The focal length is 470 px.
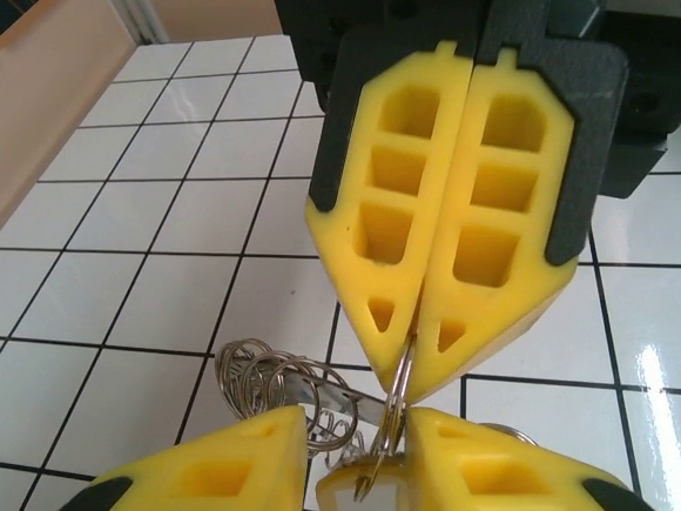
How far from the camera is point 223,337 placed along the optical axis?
0.379 m

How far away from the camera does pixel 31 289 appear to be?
45.2 cm

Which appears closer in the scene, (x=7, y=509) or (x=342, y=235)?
(x=342, y=235)

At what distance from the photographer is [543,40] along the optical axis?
83 mm

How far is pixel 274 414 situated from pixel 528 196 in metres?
0.063

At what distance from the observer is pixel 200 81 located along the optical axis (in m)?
0.628

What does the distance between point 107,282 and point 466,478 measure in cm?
44.0

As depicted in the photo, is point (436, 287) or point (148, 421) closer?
point (436, 287)

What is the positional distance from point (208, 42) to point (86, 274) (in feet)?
1.358

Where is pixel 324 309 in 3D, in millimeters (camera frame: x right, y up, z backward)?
(-13, -44, -378)

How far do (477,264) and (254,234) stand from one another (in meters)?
0.366

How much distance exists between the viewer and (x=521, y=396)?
0.309 meters

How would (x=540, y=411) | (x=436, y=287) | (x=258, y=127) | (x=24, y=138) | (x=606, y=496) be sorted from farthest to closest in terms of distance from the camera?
(x=24, y=138)
(x=258, y=127)
(x=540, y=411)
(x=436, y=287)
(x=606, y=496)

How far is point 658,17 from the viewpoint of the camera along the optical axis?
0.326 feet

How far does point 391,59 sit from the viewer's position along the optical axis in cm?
9.0

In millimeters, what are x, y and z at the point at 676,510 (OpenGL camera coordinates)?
(190, -144, -256)

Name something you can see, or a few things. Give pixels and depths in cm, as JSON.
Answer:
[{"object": "white-headed key", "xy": [362, 505], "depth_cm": 11.5}]

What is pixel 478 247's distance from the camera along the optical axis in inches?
3.49
